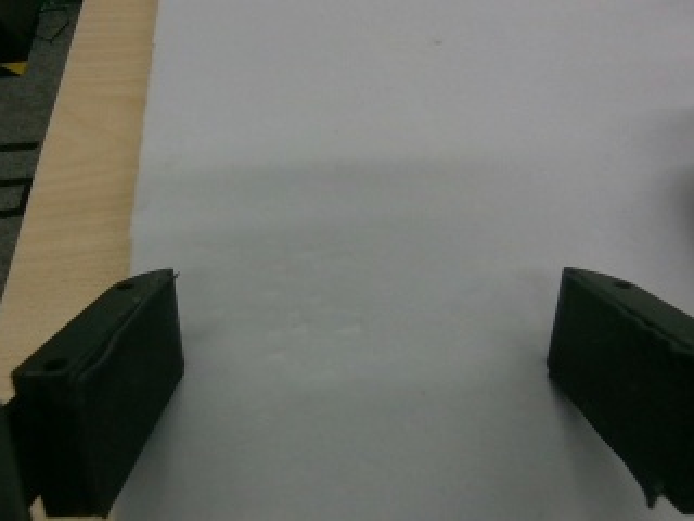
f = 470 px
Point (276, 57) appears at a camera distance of 15.3 centimeters.
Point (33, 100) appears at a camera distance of 103.9 centimeters.
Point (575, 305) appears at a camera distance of 8.4 centimeters.
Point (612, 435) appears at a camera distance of 7.6 centimeters.
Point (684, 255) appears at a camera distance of 11.8 centimeters.
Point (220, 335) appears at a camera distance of 10.6 centimeters.
